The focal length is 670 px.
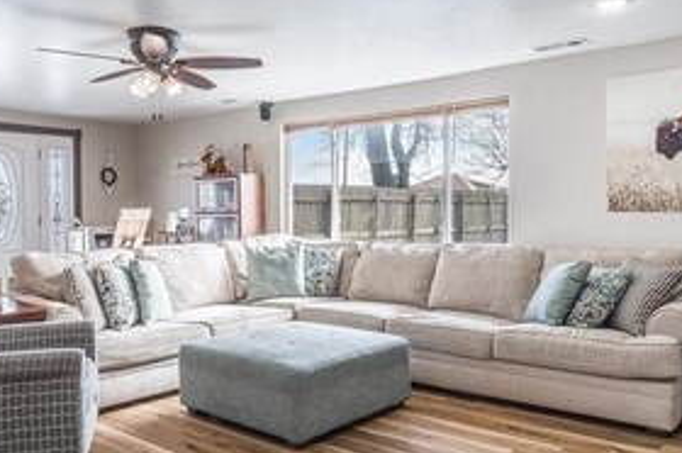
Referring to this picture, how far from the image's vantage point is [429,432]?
347 centimetres

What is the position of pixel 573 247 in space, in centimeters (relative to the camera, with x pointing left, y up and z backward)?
(-159, -14, -467)

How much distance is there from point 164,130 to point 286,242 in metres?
2.98

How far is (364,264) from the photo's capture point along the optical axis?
5296mm

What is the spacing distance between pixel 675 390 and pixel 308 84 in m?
3.55

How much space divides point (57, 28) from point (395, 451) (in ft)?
9.71

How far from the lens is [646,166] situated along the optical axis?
4382mm

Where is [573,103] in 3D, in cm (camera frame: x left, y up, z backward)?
(-161, 86, -471)

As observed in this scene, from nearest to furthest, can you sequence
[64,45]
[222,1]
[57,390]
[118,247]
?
[57,390] < [222,1] < [64,45] < [118,247]

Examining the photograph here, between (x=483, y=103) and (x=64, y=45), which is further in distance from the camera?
(x=483, y=103)

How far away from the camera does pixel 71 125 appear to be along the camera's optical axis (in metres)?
7.35

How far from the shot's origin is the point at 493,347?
3.94 m

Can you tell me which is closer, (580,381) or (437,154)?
(580,381)

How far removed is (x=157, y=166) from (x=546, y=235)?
15.7ft

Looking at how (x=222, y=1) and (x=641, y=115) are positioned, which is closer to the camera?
(x=222, y=1)

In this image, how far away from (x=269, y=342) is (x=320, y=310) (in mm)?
1187

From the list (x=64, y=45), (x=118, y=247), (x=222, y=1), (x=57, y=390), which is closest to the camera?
(x=57, y=390)

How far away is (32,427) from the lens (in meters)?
2.41

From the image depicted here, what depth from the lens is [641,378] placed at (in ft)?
11.3

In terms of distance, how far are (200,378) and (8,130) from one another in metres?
4.58

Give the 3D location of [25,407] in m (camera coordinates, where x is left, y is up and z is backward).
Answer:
(1.16, -0.66, -2.40)

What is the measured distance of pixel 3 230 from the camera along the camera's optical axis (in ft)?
22.4

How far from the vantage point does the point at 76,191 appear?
7384 millimetres
